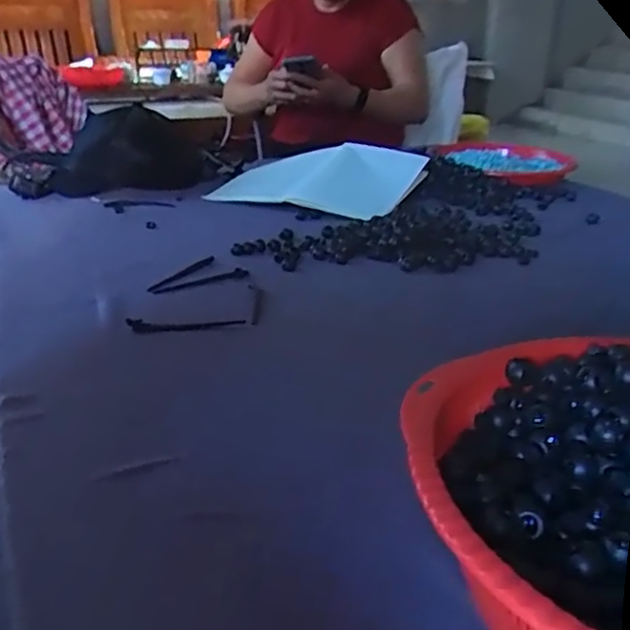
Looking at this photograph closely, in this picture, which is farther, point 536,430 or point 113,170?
point 113,170

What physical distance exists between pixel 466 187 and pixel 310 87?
0.581m

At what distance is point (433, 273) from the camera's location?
2.362ft

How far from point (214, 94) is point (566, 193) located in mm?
1818

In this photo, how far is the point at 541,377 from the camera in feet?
1.140

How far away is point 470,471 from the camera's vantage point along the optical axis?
28.7cm

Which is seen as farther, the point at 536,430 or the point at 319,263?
the point at 319,263

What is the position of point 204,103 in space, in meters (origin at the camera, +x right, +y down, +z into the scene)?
(-0.400, -0.767, 2.415)

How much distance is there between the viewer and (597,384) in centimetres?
34.0

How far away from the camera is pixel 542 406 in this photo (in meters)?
0.343

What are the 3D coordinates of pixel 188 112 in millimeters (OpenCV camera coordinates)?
(-449, -719, 2361)

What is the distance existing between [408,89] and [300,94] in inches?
9.54

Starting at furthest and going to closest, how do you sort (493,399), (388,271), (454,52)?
(454,52) > (388,271) > (493,399)

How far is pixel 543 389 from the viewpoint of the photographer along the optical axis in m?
0.348

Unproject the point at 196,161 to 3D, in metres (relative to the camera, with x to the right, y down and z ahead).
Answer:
(-0.196, -0.253, 1.100)

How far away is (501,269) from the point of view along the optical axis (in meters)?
0.727

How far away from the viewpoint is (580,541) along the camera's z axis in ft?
0.870

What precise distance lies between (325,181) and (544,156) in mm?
381

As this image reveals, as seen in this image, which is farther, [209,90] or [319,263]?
[209,90]

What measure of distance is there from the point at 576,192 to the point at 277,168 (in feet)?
1.504

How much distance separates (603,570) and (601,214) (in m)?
0.746

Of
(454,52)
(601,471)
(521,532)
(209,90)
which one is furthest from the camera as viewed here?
(209,90)

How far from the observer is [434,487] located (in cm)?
25.5
